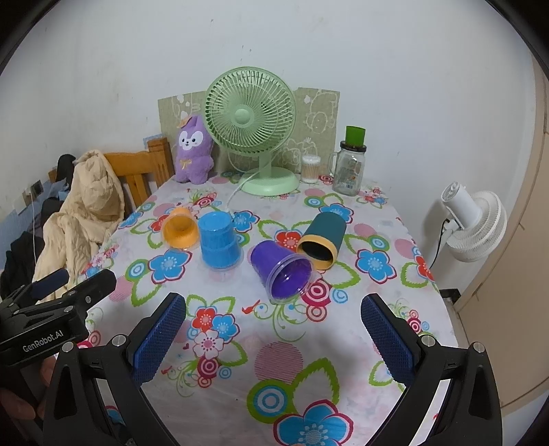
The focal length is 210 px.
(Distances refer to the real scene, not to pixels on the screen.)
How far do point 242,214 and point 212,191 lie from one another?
159 millimetres

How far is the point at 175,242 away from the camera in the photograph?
379 mm

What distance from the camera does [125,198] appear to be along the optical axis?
77.8cm

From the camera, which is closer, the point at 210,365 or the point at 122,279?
the point at 210,365

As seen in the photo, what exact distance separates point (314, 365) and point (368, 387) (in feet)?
0.249

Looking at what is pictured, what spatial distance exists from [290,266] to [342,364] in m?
0.164

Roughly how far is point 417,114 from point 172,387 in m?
0.883

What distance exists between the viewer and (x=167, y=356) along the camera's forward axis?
21.5cm

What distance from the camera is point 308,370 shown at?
0.688ft

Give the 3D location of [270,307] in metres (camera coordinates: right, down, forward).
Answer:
(-0.004, 0.101, 0.283)

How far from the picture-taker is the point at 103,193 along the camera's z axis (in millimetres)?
581

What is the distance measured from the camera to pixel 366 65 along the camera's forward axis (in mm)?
427

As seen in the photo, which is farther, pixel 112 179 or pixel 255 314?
pixel 112 179

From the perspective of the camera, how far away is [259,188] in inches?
21.40

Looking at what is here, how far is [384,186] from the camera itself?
25.98 inches

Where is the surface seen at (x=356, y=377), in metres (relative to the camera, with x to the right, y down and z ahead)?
(0.100, 0.170, 0.196)

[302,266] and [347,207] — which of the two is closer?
[302,266]
